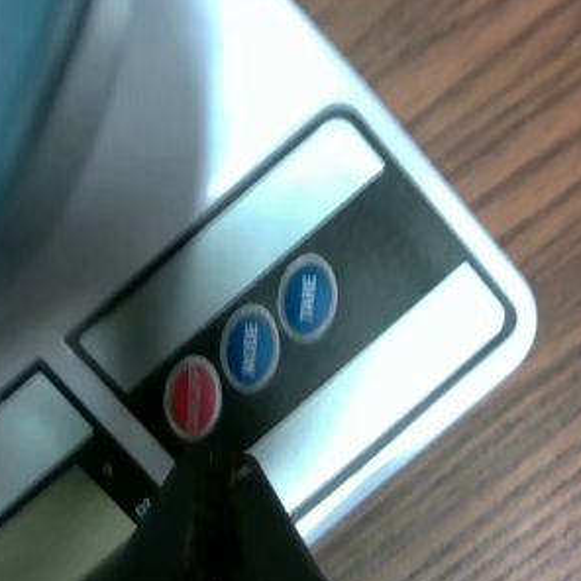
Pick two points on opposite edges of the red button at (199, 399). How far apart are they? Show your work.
Real size ≈ 1.0 cm
Endpoints: (165, 399), (220, 399)
Size in the image = 220 - 165 = 55 px
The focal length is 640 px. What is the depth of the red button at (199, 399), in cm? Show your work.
Distance = focal length × real size / size in the image = 640 × 1.0 / 55 = 11.6 cm
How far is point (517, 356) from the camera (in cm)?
12.3
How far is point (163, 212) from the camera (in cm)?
11.8
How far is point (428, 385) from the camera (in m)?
0.12
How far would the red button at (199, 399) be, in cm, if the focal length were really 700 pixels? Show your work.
Distance = focal length × real size / size in the image = 700 × 1.0 / 55 = 12.7 cm
